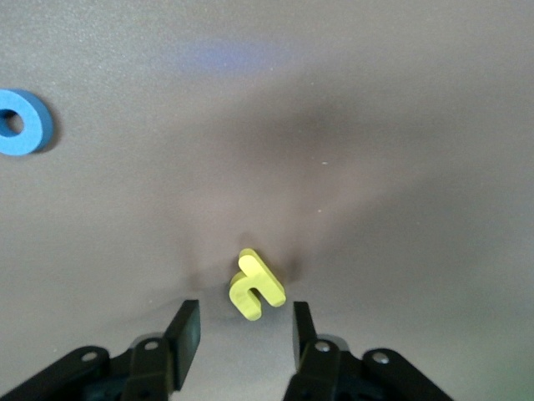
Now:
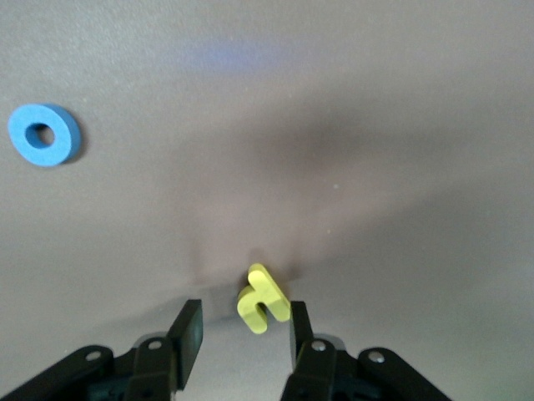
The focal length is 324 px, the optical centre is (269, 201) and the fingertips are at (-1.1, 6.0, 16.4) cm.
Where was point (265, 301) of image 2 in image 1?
[258, 287]
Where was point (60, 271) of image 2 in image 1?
[44, 267]
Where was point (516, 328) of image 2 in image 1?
[516, 311]
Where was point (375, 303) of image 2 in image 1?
[374, 291]
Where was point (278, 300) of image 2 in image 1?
[271, 285]
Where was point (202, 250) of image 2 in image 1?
[190, 237]
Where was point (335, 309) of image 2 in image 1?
[333, 296]
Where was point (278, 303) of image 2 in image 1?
[271, 288]
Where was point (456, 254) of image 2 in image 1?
[453, 238]
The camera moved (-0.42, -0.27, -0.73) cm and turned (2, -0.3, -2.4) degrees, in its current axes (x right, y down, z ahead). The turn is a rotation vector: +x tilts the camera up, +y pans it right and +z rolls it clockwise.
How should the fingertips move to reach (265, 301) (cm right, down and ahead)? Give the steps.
Same point in image 1: (258, 287)
Lens distortion: small
Corrected for the turn = (258, 287) rotated by (-2, 0.3, 2.4) degrees = (256, 299)
Shift in x = 256 - 265 = -9 px, too small to triangulate
Depth ≈ 16.0 cm
Right of the camera = (x - centre x) × depth / focal length = (265 - 269) × 16.0 / 324 = -0.2 cm
Down from the camera = (y - centre y) × depth / focal length = (301 - 201) × 16.0 / 324 = 4.9 cm
Offset = (right, down, depth) - fingertips = (-0.2, 4.9, 16.0) - (-1.1, 6.0, 16.4) = (0.9, -1.1, -0.4) cm
Between the fingers? maybe
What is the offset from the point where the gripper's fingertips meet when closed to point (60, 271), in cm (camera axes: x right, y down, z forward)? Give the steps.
Same point in image 1: (44, 267)
Lens distortion: small
Corrected for the turn = (44, 267) rotated by (-2, 0.3, 2.4) degrees = (42, 269)
Shift in x = 42 - 60 = -18 px
Pixels from centre = 42 - 269 = -227 px
Depth = (focal length × move right - pixels from centre × move ahead) / shift = (324 × (-0.42) - (-227) × (-0.73)) / (-18) = (-136.08 - 165.71) / (-18) = -301.79 / (-18) = 16.8 cm
Right of the camera ≈ -11.0 cm
Down from the camera ≈ 3.6 cm
Offset = (right, down, depth) - fingertips = (-11.0, 3.6, 16.8) - (-1.1, 6.0, 16.4) = (-9.9, -2.4, 0.4) cm
Between the fingers? no
